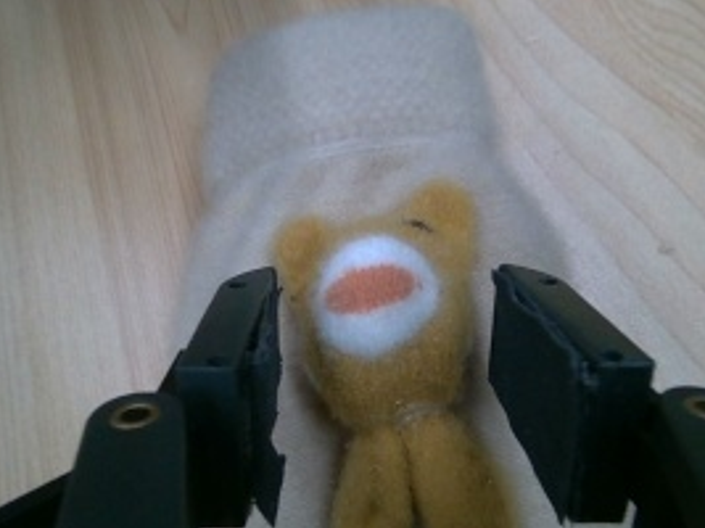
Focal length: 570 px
whether the surface at <212, 429> is farther from the viewer than the surface at <83, 378>
(1) Yes
(2) No
Answer: (2) No
Tell me: the surface at <603, 484> or the surface at <207, 72>, which is nearer the camera?
(1) the surface at <603, 484>
(2) the surface at <207, 72>
Answer: (1) the surface at <603, 484>
how far away is the surface at <608, 444> from the camera in this shot
(1) 5 cm
(2) 7 cm
Answer: (2) 7 cm
Relative to the camera, is the surface at <658, 444> nearer than the surface at <616, 207>?
(1) No
(2) Yes
Answer: (2) Yes
